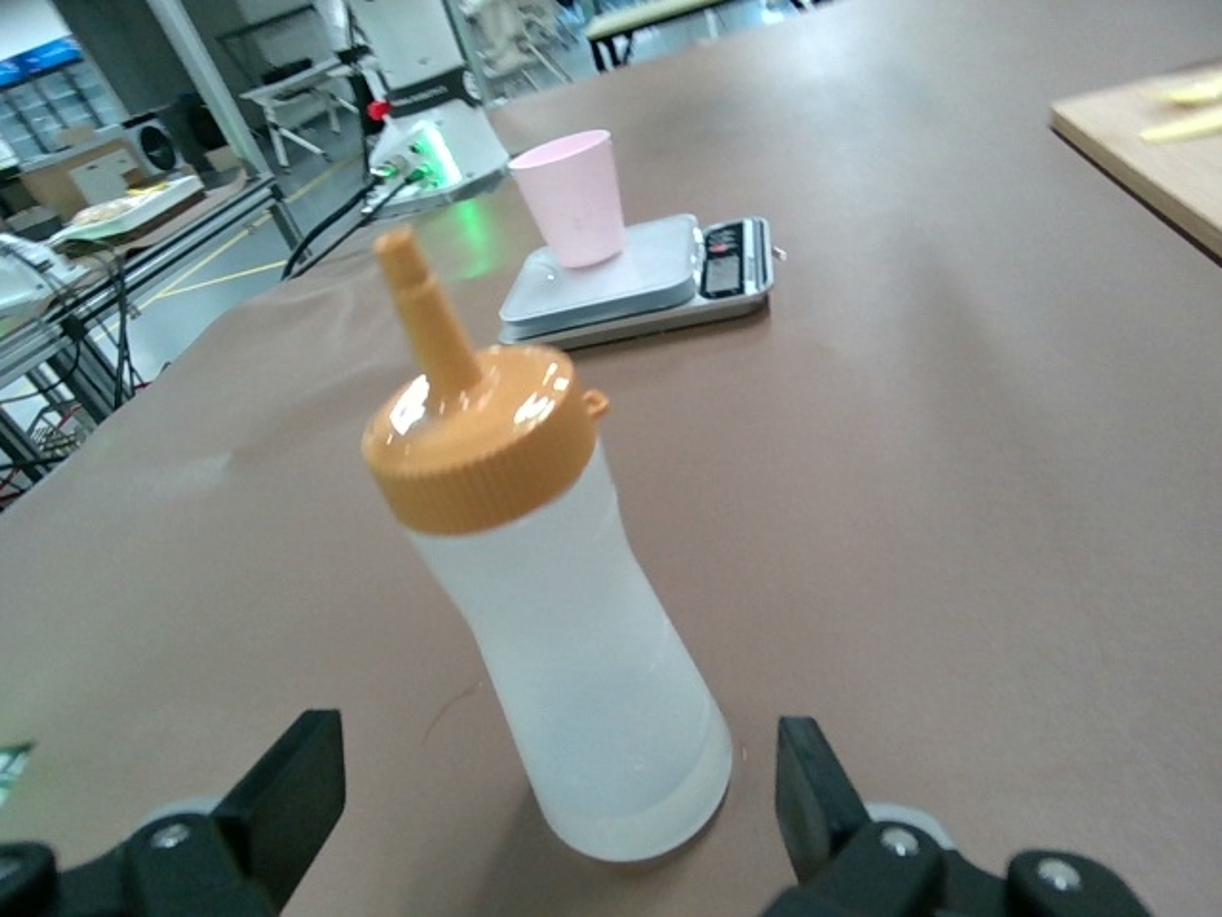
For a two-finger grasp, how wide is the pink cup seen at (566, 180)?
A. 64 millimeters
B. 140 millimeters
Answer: A
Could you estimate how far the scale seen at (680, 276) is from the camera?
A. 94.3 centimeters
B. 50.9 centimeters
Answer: B
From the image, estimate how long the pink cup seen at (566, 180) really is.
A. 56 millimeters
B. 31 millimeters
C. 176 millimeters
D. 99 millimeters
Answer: D
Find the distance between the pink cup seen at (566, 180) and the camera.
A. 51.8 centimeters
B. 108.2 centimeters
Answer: A
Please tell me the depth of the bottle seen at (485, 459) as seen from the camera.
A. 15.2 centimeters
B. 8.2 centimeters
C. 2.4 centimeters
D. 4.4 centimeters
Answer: A
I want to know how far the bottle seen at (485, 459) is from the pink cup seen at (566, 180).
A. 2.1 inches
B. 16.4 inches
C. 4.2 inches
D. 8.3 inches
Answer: B
